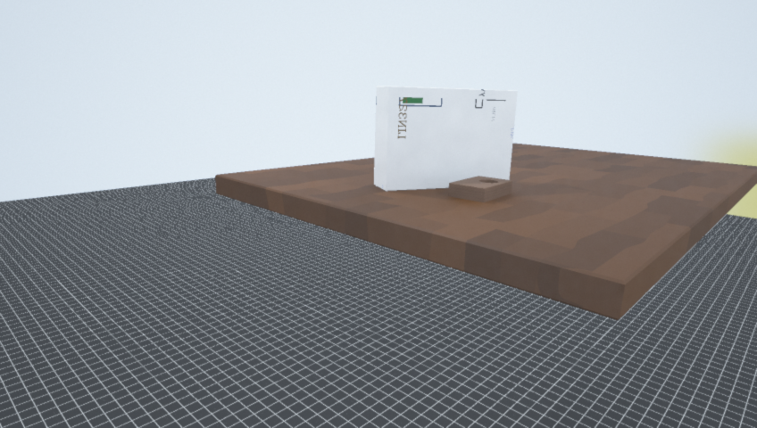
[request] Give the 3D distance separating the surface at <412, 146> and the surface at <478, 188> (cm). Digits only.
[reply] 10.5
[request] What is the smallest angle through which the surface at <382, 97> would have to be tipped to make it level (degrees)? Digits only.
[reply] 90
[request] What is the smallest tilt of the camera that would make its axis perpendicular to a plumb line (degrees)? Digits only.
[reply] 14
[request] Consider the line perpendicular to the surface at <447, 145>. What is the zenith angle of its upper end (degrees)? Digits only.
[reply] 90
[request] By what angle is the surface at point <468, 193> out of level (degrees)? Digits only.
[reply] 90
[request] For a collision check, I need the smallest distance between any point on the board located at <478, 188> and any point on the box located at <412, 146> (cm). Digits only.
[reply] 0.7
